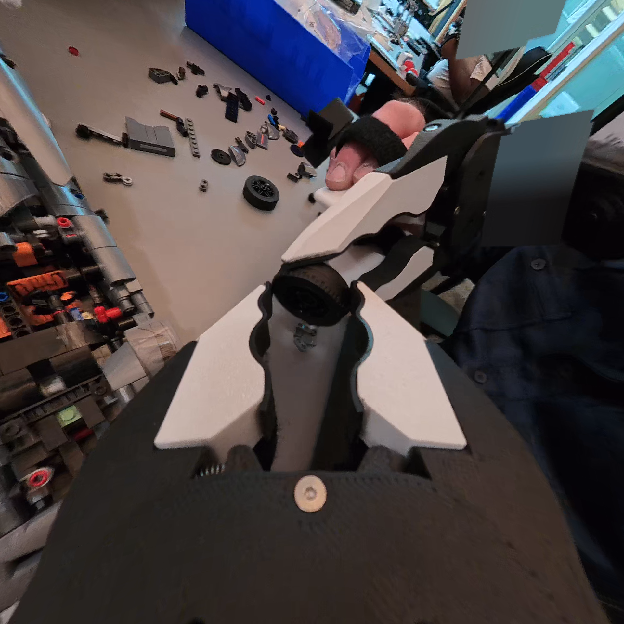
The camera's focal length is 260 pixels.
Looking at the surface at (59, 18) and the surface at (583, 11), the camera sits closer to the surface at (59, 18).
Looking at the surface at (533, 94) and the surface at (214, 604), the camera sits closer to the surface at (214, 604).
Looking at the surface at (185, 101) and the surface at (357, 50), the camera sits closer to the surface at (185, 101).
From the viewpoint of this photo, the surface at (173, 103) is 327 millimetres away.
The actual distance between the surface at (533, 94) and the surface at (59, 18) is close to 4704 millimetres.
